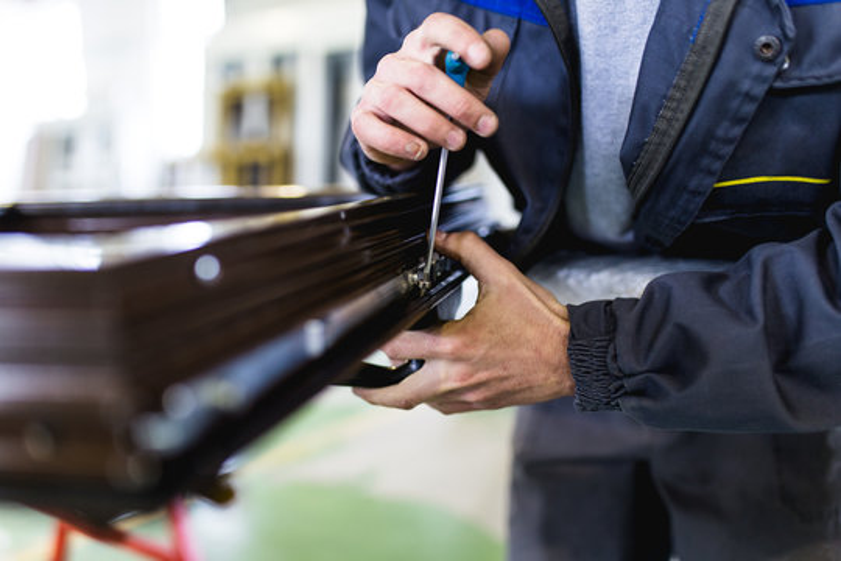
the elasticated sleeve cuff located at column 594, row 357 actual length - 0.082 meters
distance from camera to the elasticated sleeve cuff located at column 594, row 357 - 0.590 meters
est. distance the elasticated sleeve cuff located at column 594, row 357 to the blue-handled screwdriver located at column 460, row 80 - 0.230 meters
